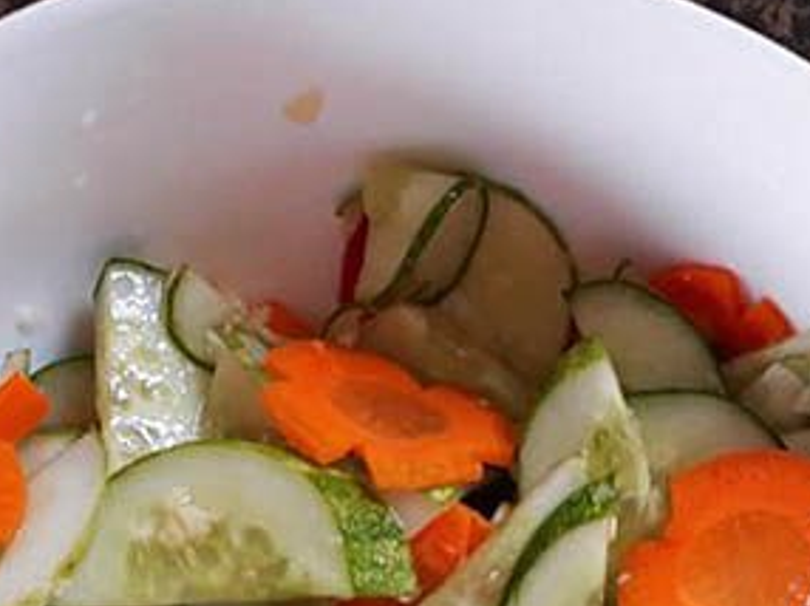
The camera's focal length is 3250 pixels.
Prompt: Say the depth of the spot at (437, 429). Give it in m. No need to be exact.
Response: 0.43 metres

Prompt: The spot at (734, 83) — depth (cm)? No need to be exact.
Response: 41 centimetres

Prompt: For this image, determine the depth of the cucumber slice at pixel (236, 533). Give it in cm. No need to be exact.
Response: 42 centimetres

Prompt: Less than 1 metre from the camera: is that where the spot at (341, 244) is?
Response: yes

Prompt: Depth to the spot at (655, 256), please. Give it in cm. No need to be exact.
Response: 43 centimetres

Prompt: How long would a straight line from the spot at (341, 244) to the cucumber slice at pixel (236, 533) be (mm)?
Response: 50 millimetres

